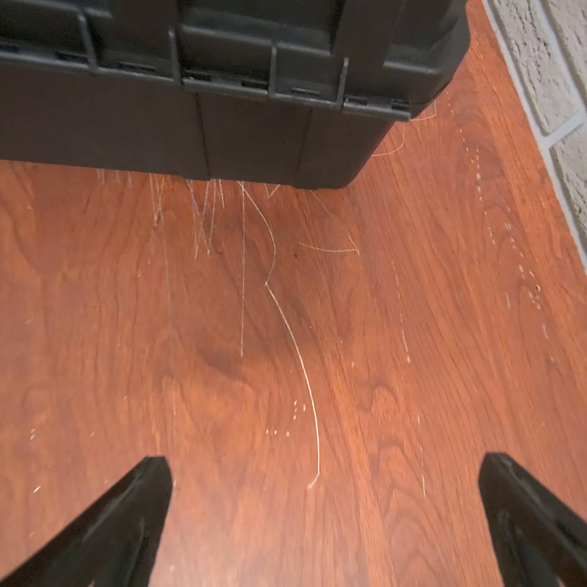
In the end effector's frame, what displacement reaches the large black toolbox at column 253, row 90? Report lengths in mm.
left 32 mm, up 95 mm, forward 82 mm

